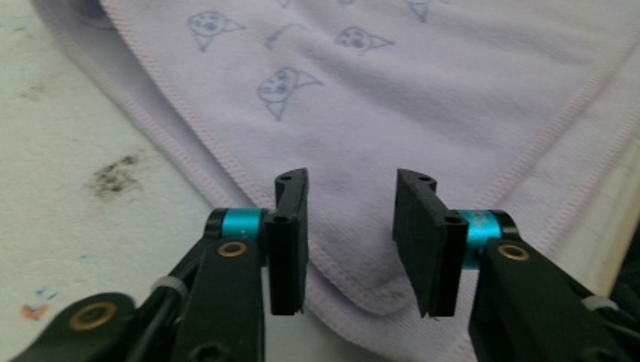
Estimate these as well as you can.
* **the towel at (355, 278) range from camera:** 9.9 centimetres.
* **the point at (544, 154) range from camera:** 14.5 centimetres.
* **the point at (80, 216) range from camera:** 12.8 centimetres.
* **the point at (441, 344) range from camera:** 10.8 centimetres.
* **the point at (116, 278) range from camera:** 11.7 centimetres.
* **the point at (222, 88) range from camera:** 15.9 centimetres.
